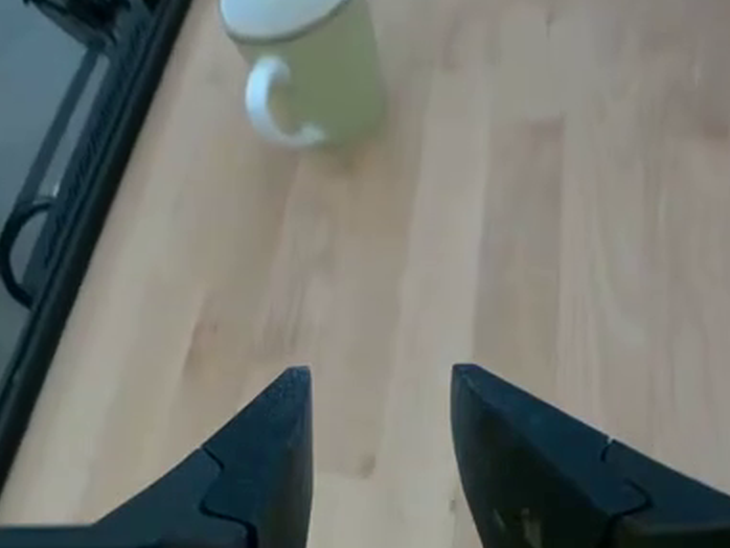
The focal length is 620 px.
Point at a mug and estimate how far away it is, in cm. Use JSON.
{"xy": [296, 10], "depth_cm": 36.8}
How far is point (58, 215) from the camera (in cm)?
52.0
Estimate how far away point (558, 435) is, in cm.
7.7
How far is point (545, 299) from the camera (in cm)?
36.1
